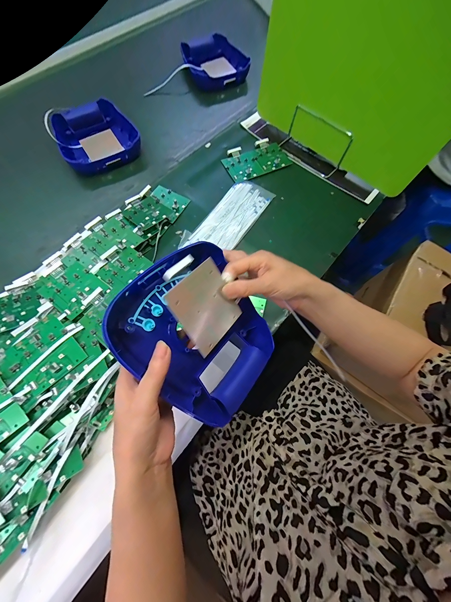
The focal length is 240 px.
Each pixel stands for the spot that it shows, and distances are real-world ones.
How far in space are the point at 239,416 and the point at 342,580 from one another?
265 mm

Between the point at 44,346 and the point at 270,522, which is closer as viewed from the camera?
the point at 270,522

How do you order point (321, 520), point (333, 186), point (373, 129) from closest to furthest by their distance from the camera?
point (321, 520) < point (373, 129) < point (333, 186)

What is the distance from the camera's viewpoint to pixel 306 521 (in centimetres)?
24.8

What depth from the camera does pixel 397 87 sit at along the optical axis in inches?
12.31

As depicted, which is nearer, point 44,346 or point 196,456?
point 44,346

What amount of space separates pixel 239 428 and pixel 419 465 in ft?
0.911

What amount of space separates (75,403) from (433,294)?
0.746 meters

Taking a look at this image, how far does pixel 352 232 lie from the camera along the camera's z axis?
1.717 ft

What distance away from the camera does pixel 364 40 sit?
33.1 centimetres

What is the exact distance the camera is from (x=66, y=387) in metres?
0.320

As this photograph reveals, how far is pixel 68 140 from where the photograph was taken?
57.2 cm

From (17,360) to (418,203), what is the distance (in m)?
1.301

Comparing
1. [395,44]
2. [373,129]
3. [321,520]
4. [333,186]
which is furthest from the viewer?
[333,186]

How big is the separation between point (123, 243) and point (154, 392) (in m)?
0.315

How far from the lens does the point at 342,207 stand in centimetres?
54.3

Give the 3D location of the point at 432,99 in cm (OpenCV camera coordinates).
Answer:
(23.8, -23.2, 27.6)

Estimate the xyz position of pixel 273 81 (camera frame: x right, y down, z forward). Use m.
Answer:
(0.116, -0.527, 0.576)

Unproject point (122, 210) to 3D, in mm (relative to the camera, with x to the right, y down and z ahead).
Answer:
(-210, -183, 487)

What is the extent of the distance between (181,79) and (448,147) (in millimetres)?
885

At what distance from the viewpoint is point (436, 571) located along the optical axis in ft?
0.476

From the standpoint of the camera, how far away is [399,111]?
13.39 inches

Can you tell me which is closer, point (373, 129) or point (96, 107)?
point (373, 129)
